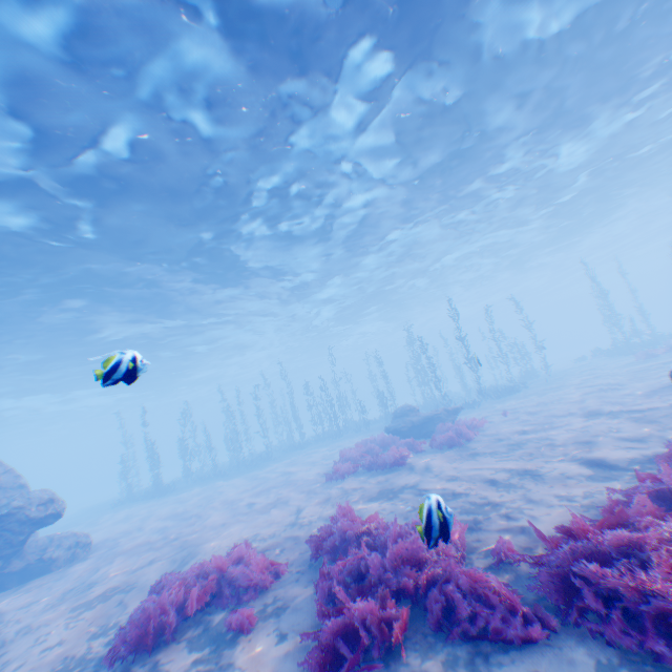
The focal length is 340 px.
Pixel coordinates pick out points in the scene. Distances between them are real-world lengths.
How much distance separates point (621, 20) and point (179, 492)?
111 ft

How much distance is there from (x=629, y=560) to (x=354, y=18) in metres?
12.9

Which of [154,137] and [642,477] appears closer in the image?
[642,477]

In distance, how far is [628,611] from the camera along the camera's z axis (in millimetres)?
3227

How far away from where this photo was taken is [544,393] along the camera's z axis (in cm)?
1955

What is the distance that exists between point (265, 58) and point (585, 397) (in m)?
17.5

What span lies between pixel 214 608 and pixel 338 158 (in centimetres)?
1526

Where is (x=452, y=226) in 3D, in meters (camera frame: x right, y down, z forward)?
(8.52, -8.06, 24.67)

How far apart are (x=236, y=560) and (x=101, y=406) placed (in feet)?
182

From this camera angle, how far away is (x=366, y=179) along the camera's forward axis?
1641cm

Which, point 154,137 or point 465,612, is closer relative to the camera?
point 465,612

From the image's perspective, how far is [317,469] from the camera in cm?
1678

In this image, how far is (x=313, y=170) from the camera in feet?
48.4

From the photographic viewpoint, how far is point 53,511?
462 inches

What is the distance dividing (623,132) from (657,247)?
181 ft

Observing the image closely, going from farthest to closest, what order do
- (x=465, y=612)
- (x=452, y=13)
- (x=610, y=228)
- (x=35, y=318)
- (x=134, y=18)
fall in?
1. (x=610, y=228)
2. (x=35, y=318)
3. (x=452, y=13)
4. (x=134, y=18)
5. (x=465, y=612)

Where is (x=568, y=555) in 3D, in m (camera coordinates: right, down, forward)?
(2.54, 2.41, 3.67)

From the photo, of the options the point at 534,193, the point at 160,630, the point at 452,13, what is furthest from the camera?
the point at 534,193

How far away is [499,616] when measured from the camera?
350cm

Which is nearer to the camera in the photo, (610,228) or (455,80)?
(455,80)

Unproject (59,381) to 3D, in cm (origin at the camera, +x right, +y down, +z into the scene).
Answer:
(-2728, 450, 3312)

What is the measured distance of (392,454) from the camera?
12406 mm

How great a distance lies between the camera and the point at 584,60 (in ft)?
43.3
